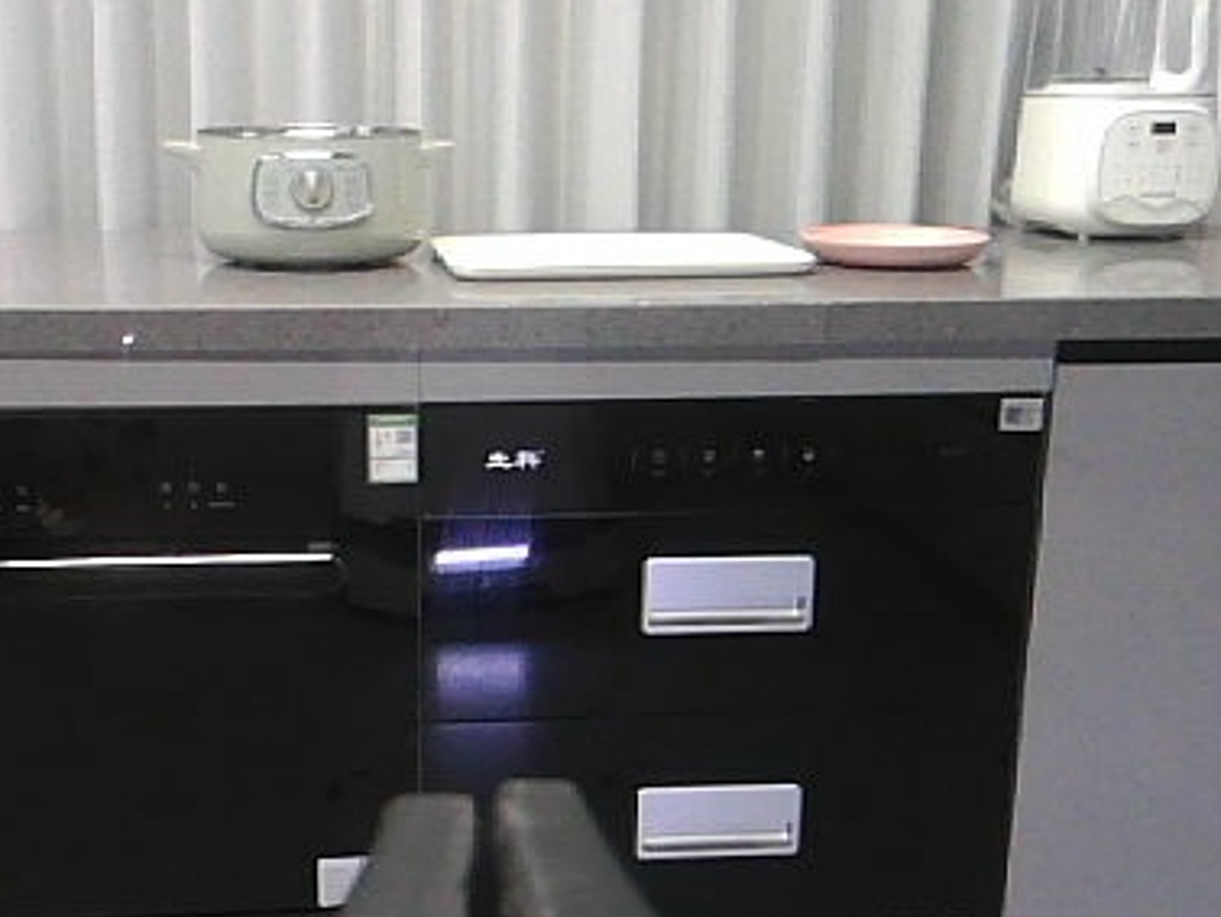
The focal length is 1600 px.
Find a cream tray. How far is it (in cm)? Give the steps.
Location: (623, 254)
Endpoints: (435, 257), (817, 257)
Size in pixels = 817 − 435 = 382 px
Physical size ≈ 39.0 cm
Depth = focal length × physical size ÷ size in pixels = 1600 × 39.0 ÷ 382 = 163.4 cm
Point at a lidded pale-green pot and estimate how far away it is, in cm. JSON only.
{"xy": [309, 192], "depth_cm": 157.1}
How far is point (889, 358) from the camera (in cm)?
146.7
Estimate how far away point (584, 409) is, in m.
1.453
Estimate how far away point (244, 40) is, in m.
1.993
